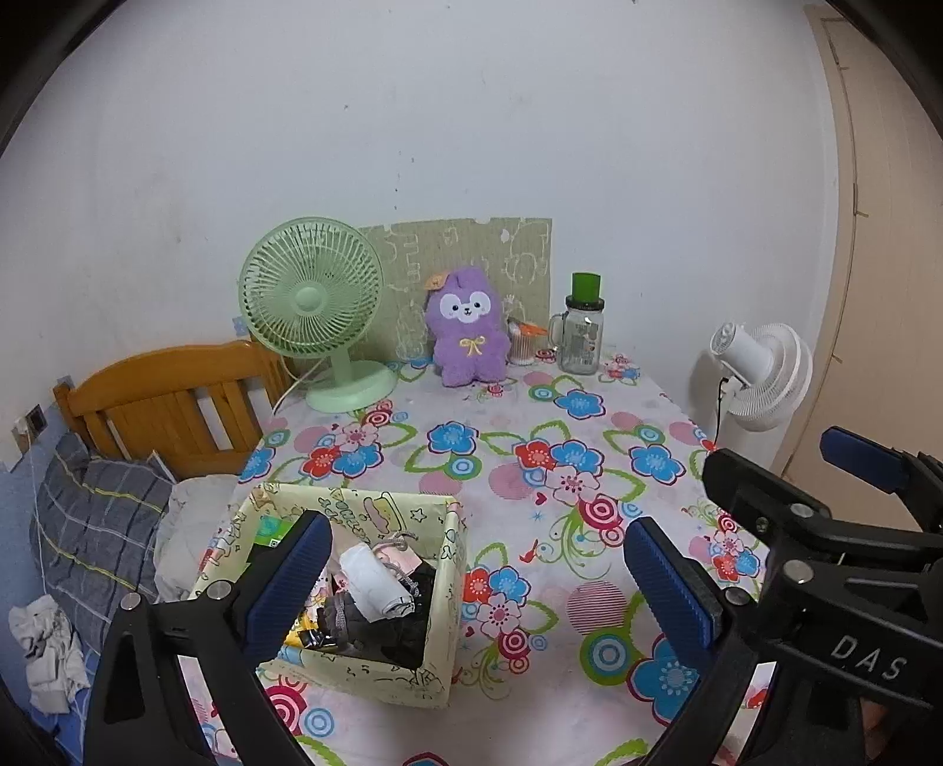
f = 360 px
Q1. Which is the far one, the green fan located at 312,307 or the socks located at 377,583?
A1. My answer is the green fan.

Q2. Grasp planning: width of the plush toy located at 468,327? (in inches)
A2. Around 5.5 inches, I'd say.

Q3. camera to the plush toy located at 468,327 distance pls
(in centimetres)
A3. Somewhere near 62.9 centimetres.

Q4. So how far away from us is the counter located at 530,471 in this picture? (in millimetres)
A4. That's 458 millimetres.

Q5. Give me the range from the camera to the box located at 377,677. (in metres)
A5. About 0.165 metres from the camera.

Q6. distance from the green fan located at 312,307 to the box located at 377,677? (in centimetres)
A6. Looks like 45.0 centimetres.

